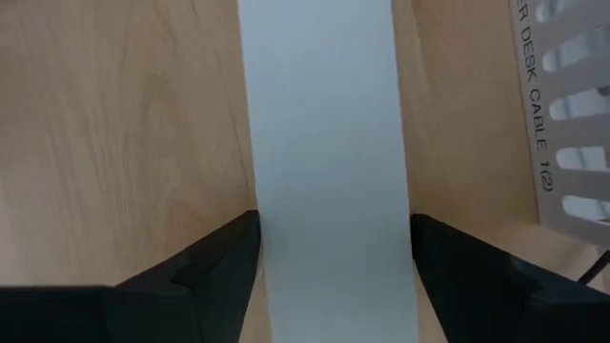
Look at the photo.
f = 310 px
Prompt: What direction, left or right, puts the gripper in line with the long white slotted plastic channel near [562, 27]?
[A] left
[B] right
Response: B

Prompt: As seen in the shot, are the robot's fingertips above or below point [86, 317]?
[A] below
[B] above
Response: B

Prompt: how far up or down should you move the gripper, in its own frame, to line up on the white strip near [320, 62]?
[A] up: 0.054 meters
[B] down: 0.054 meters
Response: A

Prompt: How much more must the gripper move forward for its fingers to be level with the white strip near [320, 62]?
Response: 0.014 meters.

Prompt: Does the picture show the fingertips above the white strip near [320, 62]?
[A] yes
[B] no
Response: B

